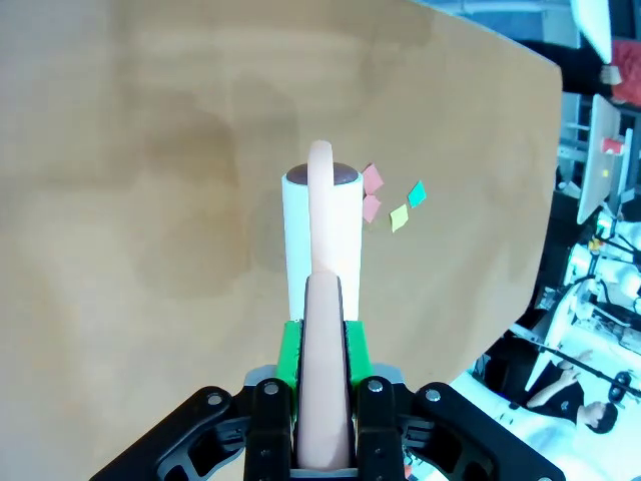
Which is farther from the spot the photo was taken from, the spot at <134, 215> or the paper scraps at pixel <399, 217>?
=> The paper scraps at pixel <399, 217>
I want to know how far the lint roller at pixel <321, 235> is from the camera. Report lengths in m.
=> 0.152 meters
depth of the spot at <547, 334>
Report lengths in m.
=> 1.602 meters
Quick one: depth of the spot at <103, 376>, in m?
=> 0.212 meters
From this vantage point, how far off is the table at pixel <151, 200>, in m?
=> 0.205 meters
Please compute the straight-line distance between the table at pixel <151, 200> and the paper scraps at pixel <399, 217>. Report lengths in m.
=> 0.235 meters
